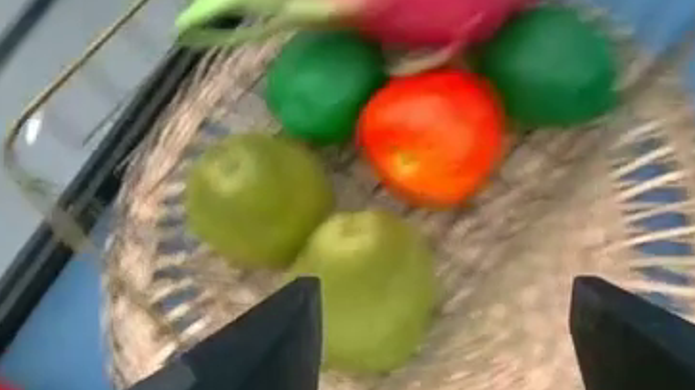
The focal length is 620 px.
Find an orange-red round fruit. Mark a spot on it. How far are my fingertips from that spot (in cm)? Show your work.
Where the fingertips would meet: at (452, 303), depth ≈ 11.0 cm
Orange-red round fruit: at (431, 133), depth ≈ 31.6 cm
Forward = object depth - fingertip depth = 31.6 - 11.0 = 20.6 cm
Right of the fingertips ≈ 0.8 cm
Down from the fingertips ≈ -5.0 cm
Distance = sqrt(forward^2 + right^2 + down^2) = sqrt(20.6^2 + 0.8^2 + (-5.0)^2) = 21.2 cm
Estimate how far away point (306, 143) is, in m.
0.354
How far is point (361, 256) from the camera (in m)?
0.276
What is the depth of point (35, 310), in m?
0.392
